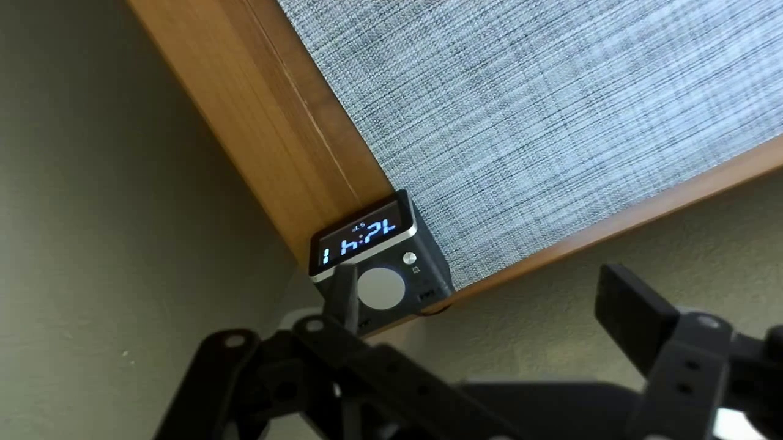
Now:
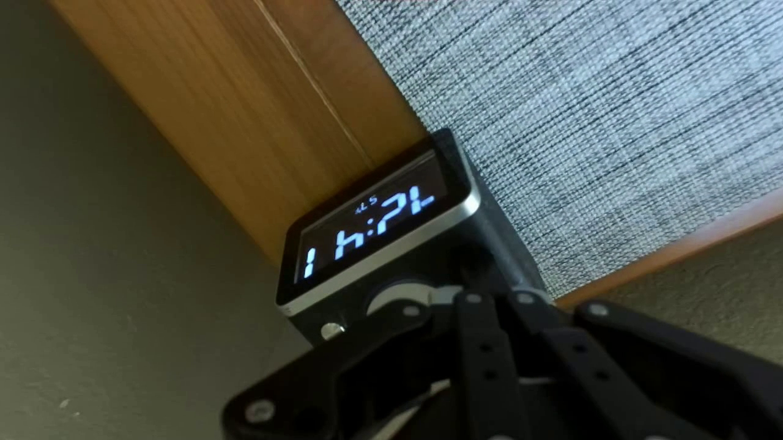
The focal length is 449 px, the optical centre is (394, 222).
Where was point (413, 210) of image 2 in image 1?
[384, 232]
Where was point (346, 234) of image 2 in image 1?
[347, 242]
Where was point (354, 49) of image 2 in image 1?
[358, 144]
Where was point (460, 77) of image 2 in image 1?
[413, 163]
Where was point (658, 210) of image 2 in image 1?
[515, 240]
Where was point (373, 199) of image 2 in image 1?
[362, 224]
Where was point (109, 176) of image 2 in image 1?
[156, 193]
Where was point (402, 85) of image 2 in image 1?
[382, 164]
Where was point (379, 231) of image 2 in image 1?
[366, 241]
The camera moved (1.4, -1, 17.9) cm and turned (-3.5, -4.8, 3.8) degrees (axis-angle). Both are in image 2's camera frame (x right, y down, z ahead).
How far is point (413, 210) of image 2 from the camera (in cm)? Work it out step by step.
Match in image 1: (384, 232)
Lens distortion: small
Without the rotation = (384, 232) rotated by (3.5, 4.8, -3.8) degrees = (421, 204)
Shift in x = 421 − 413 = 8 px, too small to triangulate
Depth by eye ≈ 18.6 cm
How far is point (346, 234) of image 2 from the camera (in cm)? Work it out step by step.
Match in image 1: (347, 242)
Lens distortion: small
Without the rotation = (347, 242) rotated by (3.5, 4.8, -3.8) degrees = (385, 216)
Shift in x = 385 − 346 = 39 px
Pixels from centre = 385 − 394 = -9 px
Depth = (focal length × move right − pixels from centre × move ahead) / shift = (449 × 1.4 − (-9) × 17.9) / 39 = (628.6 − (-161.1)) / 39 = 789.7 / 39 = 20.2 cm
